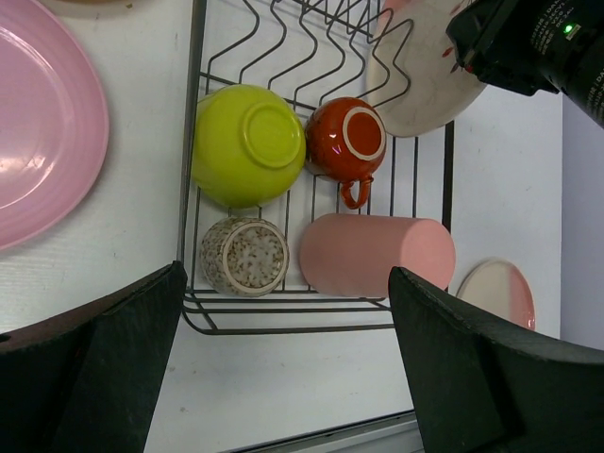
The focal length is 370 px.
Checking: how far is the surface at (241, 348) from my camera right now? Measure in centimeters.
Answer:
I'd estimate 36.0 cm.
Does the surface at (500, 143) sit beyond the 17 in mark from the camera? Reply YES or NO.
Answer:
YES.
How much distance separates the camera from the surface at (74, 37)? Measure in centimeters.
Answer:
It's roughly 27.7 cm from the lens.
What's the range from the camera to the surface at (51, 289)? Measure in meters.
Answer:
The surface at (51, 289) sits about 0.282 m away.
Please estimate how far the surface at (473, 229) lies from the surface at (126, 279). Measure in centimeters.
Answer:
Around 48.1 cm.
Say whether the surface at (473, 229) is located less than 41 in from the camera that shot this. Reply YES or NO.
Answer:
YES.
